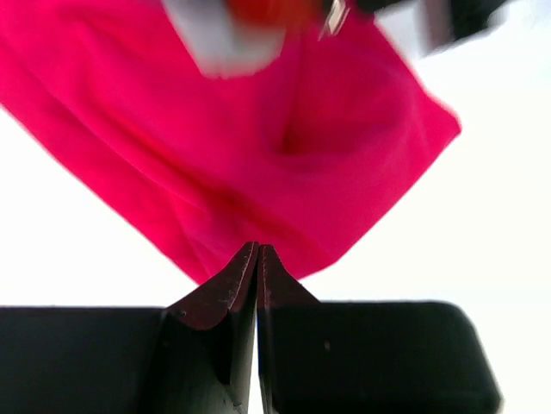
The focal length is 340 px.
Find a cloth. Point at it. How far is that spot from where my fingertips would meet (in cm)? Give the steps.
Where the fingertips would meet: pixel (259, 251), depth ≈ 14.9 cm
Cloth: pixel (75, 77), depth ≈ 19.3 cm
Forward = object depth - fingertip depth = 19.3 - 14.9 = 4.4 cm
Right of the fingertips ≈ -10.9 cm
Down from the fingertips ≈ -9.5 cm
Straight-line distance = √(forward² + right² + down²) = √(4.4² + (-10.9)² + (-9.5)²) = 15.1 cm
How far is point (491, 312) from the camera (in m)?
0.251
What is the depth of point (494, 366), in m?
0.260
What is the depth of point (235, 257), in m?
0.123
